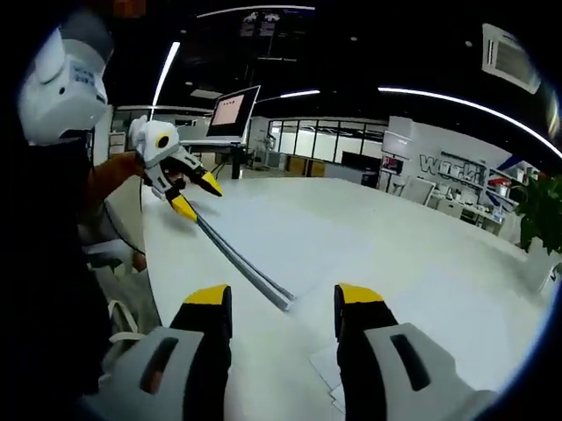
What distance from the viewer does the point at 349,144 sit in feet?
17.556

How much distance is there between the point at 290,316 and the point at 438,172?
17.836 feet

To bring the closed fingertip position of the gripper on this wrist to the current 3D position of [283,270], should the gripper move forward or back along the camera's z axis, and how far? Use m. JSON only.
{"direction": "forward", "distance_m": 0.070}

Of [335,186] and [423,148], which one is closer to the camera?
[335,186]

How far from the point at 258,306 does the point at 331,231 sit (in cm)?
22.6

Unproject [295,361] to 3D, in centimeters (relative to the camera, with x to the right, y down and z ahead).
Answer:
(1.0, 11.6, 10.4)

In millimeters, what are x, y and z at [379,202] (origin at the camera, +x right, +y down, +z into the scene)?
(428, -25, 730)

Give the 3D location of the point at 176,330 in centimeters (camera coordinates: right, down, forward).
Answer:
(-4.3, 5.0, 5.4)

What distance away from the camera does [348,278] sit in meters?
0.215

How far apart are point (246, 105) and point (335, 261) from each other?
0.656 m

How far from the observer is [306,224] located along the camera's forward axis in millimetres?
344

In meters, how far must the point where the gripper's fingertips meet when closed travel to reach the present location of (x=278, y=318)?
0.052

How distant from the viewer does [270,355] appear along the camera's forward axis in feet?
0.354

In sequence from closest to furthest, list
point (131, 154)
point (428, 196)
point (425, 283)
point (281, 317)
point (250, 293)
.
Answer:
point (281, 317)
point (250, 293)
point (425, 283)
point (131, 154)
point (428, 196)

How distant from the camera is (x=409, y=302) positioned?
0.166 metres

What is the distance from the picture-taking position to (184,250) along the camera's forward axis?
226mm

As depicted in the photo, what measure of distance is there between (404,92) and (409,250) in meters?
3.826

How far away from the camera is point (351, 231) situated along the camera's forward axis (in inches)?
14.32

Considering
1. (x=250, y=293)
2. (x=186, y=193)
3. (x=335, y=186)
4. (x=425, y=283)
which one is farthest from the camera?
(x=335, y=186)

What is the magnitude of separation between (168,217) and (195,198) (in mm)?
130

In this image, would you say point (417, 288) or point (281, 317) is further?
point (417, 288)

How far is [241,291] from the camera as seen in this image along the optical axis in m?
0.175

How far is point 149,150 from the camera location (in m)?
0.230

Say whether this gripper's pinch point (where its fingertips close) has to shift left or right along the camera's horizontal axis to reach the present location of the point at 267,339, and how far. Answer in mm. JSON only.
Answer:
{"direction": "left", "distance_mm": 23}

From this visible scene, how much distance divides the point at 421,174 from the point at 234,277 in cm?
549.7

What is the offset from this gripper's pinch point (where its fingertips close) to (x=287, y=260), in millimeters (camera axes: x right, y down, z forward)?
(-4, 9, 90)

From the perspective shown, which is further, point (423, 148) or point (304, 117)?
point (304, 117)
